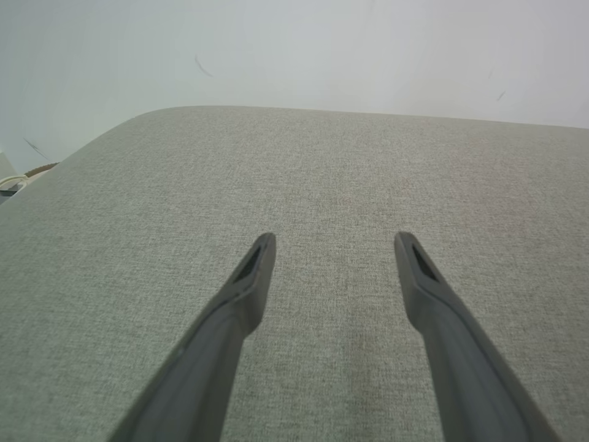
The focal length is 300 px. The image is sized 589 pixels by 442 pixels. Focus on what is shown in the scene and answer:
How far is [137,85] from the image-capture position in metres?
0.591

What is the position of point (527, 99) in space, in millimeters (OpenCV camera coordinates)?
(439, -233, 505)

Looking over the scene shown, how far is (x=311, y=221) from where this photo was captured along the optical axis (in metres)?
0.210

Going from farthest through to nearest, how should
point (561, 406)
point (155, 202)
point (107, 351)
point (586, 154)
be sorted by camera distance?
1. point (586, 154)
2. point (155, 202)
3. point (107, 351)
4. point (561, 406)

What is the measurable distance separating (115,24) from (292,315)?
24.60 inches

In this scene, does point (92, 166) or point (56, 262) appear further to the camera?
point (92, 166)

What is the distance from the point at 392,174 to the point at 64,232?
25.4 cm

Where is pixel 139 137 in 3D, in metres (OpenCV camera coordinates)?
(-0.172, -0.092, 0.349)

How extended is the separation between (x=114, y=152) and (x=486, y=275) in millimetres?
357

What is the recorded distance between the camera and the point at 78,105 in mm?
623

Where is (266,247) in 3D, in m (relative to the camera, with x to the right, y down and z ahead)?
(-0.009, 0.009, 0.099)

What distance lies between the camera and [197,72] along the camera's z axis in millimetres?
567

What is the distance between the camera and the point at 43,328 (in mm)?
166

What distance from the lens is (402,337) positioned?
14.5cm

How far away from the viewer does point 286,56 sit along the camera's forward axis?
53.4cm

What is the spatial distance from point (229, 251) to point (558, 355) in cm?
19.6

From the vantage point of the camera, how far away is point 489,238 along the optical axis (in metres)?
0.186

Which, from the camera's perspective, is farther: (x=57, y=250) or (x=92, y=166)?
(x=92, y=166)

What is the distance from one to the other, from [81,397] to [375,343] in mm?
143

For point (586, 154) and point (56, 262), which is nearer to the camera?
point (56, 262)

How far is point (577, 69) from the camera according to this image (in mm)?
464

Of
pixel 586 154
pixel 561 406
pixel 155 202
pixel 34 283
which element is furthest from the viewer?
pixel 586 154

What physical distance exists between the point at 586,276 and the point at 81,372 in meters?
0.291
